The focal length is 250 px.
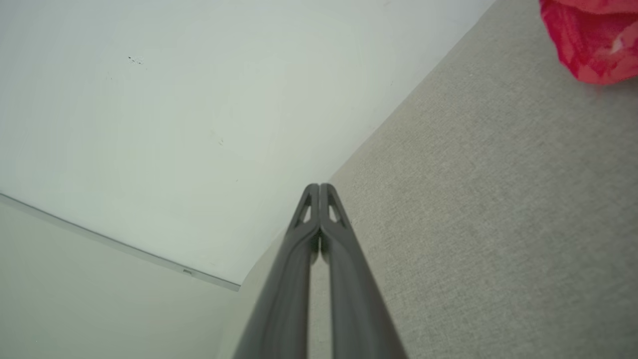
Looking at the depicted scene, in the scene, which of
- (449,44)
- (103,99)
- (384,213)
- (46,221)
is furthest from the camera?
(46,221)

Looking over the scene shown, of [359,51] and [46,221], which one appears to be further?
[46,221]

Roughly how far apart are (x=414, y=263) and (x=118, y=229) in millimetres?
1121

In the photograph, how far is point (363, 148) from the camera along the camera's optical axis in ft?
1.454

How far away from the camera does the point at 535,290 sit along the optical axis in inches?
5.44

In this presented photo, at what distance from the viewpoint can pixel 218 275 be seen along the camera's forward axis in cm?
106.7

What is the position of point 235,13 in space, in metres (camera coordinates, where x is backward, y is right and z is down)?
(-0.499, -0.171, -0.341)

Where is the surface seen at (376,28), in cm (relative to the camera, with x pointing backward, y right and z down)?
(-49.7, 12.2, -30.8)

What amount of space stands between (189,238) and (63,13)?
0.745 meters

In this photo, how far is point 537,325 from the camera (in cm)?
13.1

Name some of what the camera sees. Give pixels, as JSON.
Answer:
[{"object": "garment", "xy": [590, 38]}]

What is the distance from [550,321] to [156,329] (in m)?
1.115

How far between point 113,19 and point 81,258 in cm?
78.2

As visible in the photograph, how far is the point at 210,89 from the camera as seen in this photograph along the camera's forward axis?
0.595 m

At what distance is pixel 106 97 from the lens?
62.0 cm

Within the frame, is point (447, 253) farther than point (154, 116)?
No

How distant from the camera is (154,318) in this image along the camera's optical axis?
0.855 metres

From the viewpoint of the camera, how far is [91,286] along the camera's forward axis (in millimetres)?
786
